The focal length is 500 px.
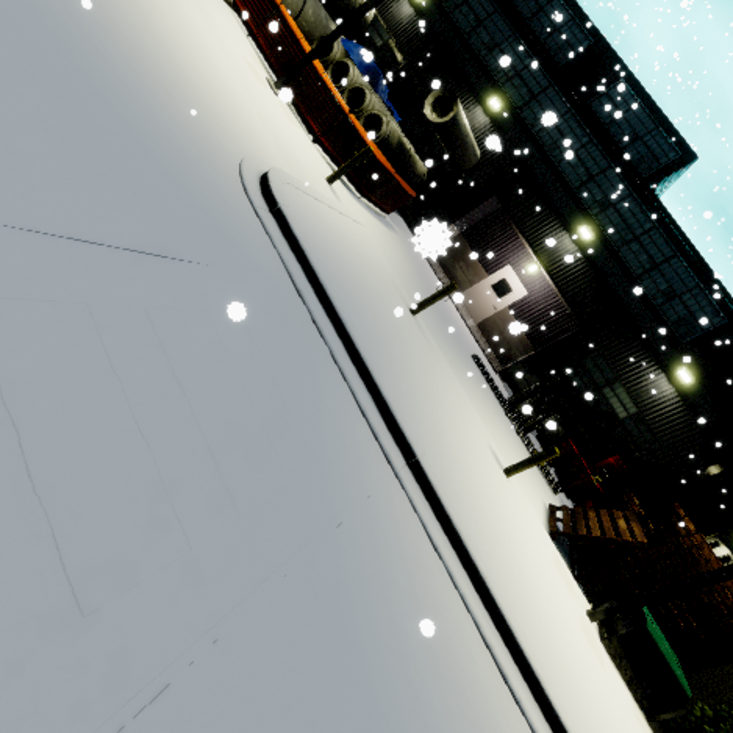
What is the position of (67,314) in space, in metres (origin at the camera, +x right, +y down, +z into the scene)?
(-2.05, -0.36, 3.25)

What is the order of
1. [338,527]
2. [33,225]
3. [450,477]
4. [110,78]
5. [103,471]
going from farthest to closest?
[450,477] → [110,78] → [338,527] → [33,225] → [103,471]

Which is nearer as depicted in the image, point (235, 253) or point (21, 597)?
point (21, 597)

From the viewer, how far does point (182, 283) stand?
465cm

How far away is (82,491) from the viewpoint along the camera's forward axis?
2.78 m

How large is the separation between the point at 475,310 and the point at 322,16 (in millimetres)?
12961

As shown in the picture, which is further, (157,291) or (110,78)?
(110,78)

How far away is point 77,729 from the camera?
2.27 m

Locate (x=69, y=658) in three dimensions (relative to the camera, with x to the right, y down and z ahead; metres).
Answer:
(-1.40, 1.36, 2.35)

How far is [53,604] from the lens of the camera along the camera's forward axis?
2.40 metres

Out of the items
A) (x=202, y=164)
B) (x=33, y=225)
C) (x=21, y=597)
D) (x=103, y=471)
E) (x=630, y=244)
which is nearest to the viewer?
(x=21, y=597)

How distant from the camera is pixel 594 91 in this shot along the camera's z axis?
20949mm

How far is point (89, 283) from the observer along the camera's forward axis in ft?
11.7

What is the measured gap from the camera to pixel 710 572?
10.2m

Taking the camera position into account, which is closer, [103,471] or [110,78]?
[103,471]

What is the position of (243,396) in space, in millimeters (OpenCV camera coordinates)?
(-1158, 260, 4600)

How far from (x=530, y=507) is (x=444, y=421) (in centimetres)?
393

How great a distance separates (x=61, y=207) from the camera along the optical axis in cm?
368

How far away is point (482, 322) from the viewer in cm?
2220

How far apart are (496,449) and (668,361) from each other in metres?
10.2

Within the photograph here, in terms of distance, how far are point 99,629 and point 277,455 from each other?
2.22 meters

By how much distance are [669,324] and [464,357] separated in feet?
26.1

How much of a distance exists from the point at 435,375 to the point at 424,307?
6.17 feet
